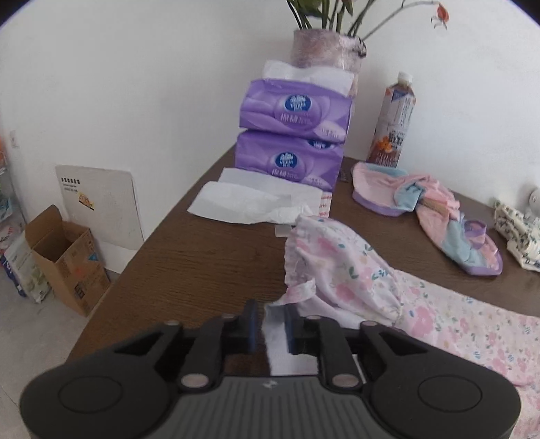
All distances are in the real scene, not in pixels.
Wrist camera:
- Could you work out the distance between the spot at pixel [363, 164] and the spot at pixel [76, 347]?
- Approximately 19.3 in.
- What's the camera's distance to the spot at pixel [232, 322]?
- Approximately 3.8 in.
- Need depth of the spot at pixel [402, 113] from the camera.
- The camera is 15.9 in from the spot at pixel [402, 113].
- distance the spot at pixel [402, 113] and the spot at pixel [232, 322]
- Around 18.5 in, point to point.
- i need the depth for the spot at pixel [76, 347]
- The depth is 5.2 in.
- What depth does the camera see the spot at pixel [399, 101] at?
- The camera is 15.5 in from the spot at pixel [399, 101].
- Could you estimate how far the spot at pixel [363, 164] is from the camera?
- It's roughly 17.7 in from the lens.
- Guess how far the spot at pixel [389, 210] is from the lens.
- The camera is 13.1 in from the spot at pixel [389, 210].
